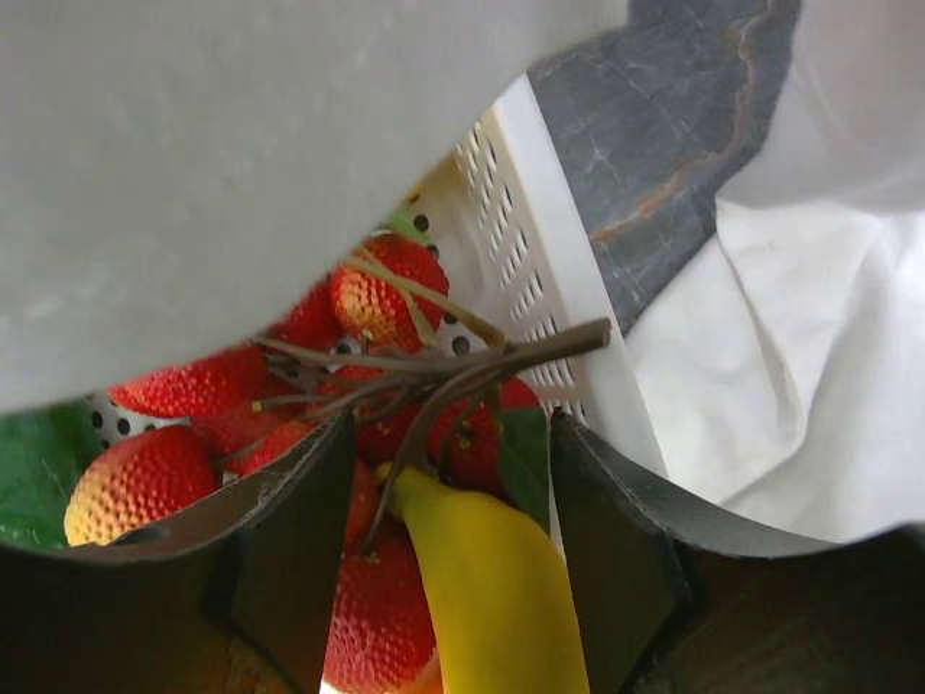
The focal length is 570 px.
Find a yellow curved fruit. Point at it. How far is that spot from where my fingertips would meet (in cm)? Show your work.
Where the fingertips would meet: pixel (452, 427), depth ≈ 14.9 cm
Yellow curved fruit: pixel (493, 571), depth ≈ 12.4 cm
Ahead = object depth - fingertip depth = 12.4 - 14.9 = -2.5 cm
Right of the fingertips ≈ 0.9 cm
Down from the fingertips ≈ 2.8 cm
Distance = √(ahead² + right² + down²) = √((-2.5)² + 0.9² + 2.8²) = 3.9 cm
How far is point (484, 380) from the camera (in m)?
0.14
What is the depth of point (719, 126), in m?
0.20
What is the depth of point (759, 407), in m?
0.18
